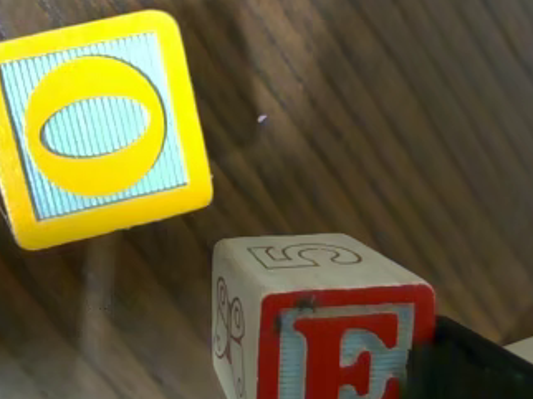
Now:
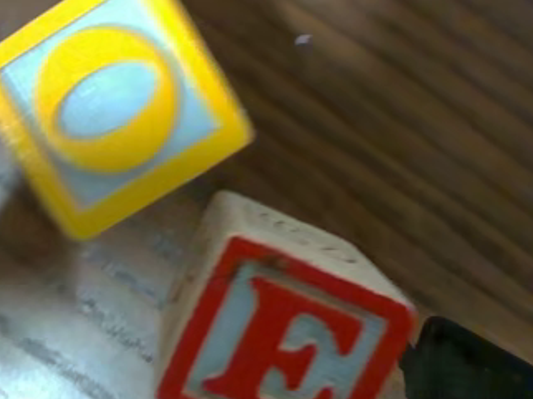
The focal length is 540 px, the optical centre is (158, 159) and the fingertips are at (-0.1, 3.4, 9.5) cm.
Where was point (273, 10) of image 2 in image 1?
[247, 86]
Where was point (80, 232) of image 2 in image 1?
[27, 243]
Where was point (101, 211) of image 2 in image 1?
[55, 228]
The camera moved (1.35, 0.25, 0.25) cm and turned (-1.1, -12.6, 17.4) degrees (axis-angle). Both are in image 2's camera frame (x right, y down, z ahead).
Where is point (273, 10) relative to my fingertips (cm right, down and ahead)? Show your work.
Match in image 1: (247, 86)
Lens distortion: small
Without the rotation = (247, 86) rotated by (1.1, 12.6, -17.4) degrees = (344, 28)
Disparity in x = 344 - 273 = 71 px
Pixels from centre = 344 - 158 = 186 px
Depth = (focal length × move right - pixels from centre × move ahead) / disparity = (540 × 1.35 - 186 × 0.25) / 71 = (729 - 46.5) / 71 = 682.5 / 71 = 9.6 cm
Right of the camera = (x - centre x) × depth / focal length = (273 - 158) × 9.6 / 540 = 2.0 cm
Down from the camera = (y - centre y) × depth / focal length = (10 - 159) × 9.6 / 540 = -2.6 cm
From the fingertips = (right, down, depth) - fingertips = (2.0, -2.6, 9.6) - (-0.1, 3.4, 9.5) = (2.1, -6.0, 0.1) cm
If I closed now, would that point be between the fingertips? no
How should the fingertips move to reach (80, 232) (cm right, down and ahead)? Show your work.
Match in image 1: (27, 243)
Lens distortion: small
Without the rotation = (27, 243) rotated by (1.1, 12.6, -17.4) degrees = (175, 247)
Disparity in x = 175 - 80 = 95 px
Pixels from centre = 175 - 158 = 17 px
Depth = (focal length × move right - pixels from centre × move ahead) / disparity = (540 × 1.35 - 17 × 0.25) / 95 = (729 - 4.25) / 95 = 724.75 / 95 = 7.6 cm
Right of the camera = (x - centre x) × depth / focal length = (80 - 158) × 7.6 / 540 = -1.1 cm
Down from the camera = (y - centre y) × depth / focal length = (232 - 159) × 7.6 / 540 = 1.0 cm
From the fingertips = (right, down, depth) - fingertips = (-1.1, 1.0, 7.6) - (-0.1, 3.4, 9.5) = (-1.0, -2.4, -1.9) cm
If I closed now, would that point be between the fingertips? no
